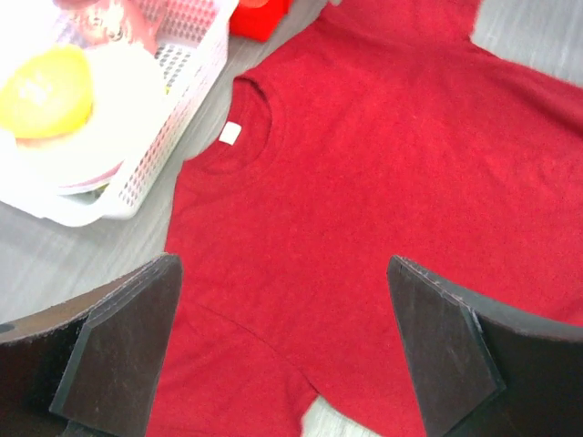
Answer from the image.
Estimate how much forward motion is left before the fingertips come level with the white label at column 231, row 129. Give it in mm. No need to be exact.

316 mm

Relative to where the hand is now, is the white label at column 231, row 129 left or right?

Left

